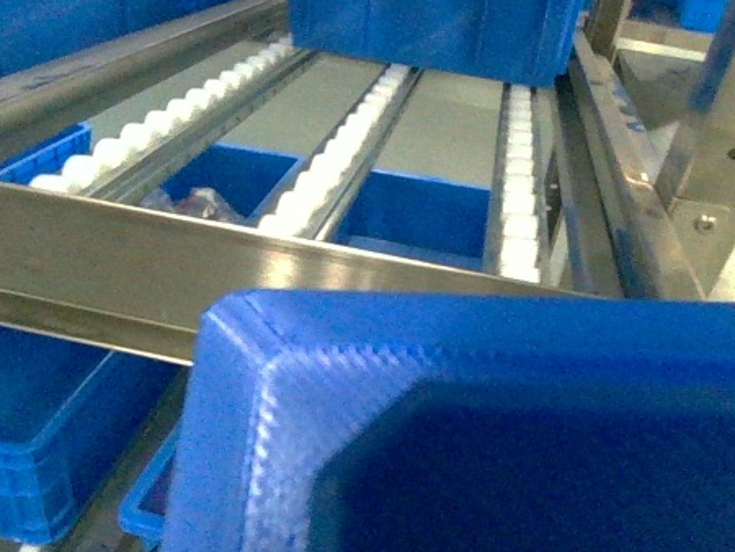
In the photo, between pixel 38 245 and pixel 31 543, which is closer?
pixel 38 245

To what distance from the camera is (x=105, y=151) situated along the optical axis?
467mm

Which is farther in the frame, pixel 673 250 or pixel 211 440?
pixel 673 250

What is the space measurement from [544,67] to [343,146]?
320 mm

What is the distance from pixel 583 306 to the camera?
6.6cm

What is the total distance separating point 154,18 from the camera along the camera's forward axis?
75.7cm

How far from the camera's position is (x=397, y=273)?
0.332 meters

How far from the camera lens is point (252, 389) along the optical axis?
0.202 feet

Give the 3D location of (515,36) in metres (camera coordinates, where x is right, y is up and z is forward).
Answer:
(0.163, 0.264, 0.718)

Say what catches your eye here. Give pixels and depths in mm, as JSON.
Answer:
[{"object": "roller shelf", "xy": [351, 160], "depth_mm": 525}]

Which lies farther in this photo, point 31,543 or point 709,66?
point 31,543

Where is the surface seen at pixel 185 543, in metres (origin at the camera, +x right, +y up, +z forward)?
(-0.017, -0.025, 0.063)

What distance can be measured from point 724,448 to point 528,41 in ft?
2.400

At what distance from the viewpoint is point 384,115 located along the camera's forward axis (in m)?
0.646

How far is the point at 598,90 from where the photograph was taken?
66.1 cm

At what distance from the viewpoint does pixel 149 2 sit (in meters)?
0.737

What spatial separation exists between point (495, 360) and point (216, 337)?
2.9 centimetres

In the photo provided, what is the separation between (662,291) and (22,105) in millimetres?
443
